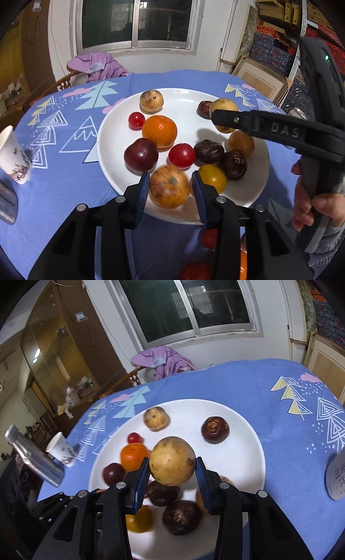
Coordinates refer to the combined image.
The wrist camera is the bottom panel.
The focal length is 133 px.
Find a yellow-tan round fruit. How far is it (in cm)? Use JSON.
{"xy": [172, 460], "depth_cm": 10.2}
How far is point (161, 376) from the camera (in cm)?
92.9
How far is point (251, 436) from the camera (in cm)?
14.8
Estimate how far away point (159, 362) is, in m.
0.86
